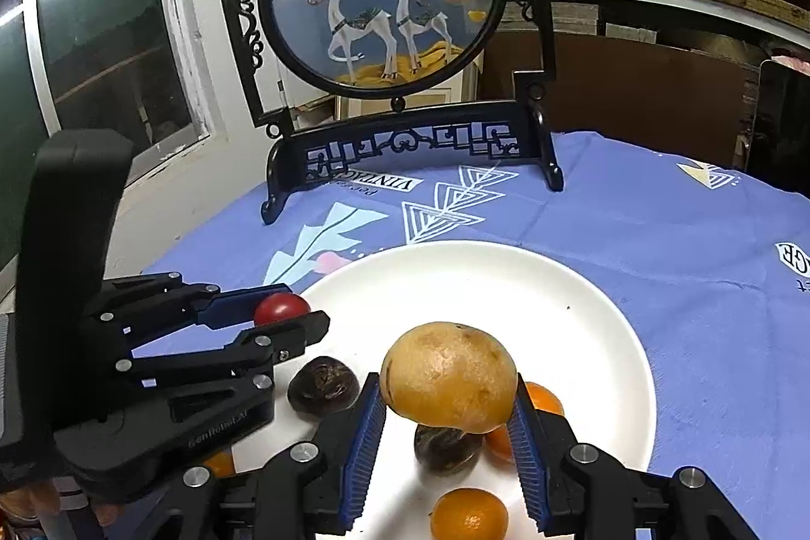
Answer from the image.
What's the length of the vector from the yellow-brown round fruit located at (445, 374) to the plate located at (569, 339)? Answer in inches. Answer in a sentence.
Measured in 3D, the distance from the yellow-brown round fruit located at (445, 374) to the plate located at (569, 339) is 6.6 inches.
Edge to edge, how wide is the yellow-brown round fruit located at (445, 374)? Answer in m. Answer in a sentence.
The breadth of the yellow-brown round fruit located at (445, 374) is about 0.038 metres.
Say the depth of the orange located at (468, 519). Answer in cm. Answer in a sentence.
Measured from the camera, the orange located at (468, 519) is 14.0 centimetres away.
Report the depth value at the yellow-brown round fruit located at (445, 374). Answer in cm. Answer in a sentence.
The estimated depth of the yellow-brown round fruit located at (445, 374) from the camera is 9.6 centimetres.
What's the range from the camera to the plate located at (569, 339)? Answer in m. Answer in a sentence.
From where the picture was taken, the plate located at (569, 339) is about 0.240 metres away.
